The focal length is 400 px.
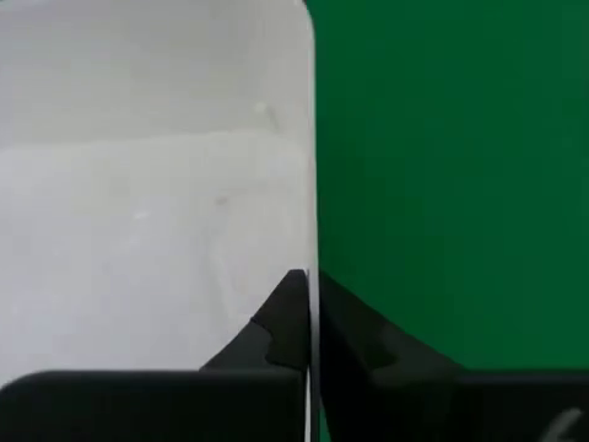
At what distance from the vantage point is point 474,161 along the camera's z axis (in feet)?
0.620

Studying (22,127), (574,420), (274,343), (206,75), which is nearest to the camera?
(574,420)

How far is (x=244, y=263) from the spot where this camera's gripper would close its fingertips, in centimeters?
7.4

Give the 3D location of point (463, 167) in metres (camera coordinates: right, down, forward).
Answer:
(0.078, -0.025, 0.189)

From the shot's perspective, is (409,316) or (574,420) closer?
(574,420)

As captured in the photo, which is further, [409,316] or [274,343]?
[409,316]

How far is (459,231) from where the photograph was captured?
0.183 m

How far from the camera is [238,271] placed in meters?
0.178

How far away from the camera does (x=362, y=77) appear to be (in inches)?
8.00

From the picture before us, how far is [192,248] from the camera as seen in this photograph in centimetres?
18.2

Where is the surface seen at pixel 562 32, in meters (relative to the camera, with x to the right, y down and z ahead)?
(0.130, -0.092, 0.200)

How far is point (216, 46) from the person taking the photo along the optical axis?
15.4 centimetres

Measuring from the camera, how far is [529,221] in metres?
0.181

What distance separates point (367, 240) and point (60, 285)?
0.147 m

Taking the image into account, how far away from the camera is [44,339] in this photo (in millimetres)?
178

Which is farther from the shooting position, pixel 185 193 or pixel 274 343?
pixel 185 193

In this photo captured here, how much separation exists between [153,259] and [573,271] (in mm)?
185

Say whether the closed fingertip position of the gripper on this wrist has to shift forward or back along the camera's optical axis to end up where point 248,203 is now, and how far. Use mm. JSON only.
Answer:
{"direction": "forward", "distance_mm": 75}

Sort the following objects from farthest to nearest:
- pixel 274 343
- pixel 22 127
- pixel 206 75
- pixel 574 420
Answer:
1. pixel 22 127
2. pixel 206 75
3. pixel 274 343
4. pixel 574 420

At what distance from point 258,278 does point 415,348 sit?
116mm

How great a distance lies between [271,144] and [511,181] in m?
0.111

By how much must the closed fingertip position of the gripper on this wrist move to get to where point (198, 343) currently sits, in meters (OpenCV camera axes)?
(-0.046, 0.034, 0.063)

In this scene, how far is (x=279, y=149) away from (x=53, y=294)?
128mm

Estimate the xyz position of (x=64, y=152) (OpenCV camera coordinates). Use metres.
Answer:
(-0.117, -0.035, 0.195)

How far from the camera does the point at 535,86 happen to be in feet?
0.640

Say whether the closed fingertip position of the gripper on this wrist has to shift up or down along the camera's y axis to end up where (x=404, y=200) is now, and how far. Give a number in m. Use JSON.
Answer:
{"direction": "up", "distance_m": 0.029}

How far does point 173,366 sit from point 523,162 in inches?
7.20
